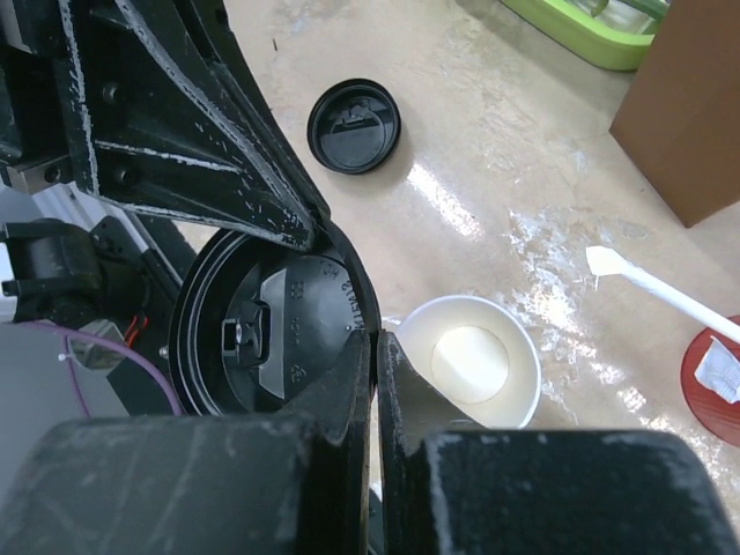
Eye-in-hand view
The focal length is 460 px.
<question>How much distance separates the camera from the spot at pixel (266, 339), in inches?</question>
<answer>Estimated at 7.0 in.</answer>
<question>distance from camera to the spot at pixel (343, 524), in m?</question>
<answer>It's about 0.062 m away.</answer>
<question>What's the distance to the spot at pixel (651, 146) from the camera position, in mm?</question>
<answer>Depth: 356 mm.</answer>
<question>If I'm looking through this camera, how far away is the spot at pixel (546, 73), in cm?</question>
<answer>Roughly 43.0 cm.</answer>
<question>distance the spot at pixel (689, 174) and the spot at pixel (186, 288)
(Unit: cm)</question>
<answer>It's about 35.0 cm.</answer>
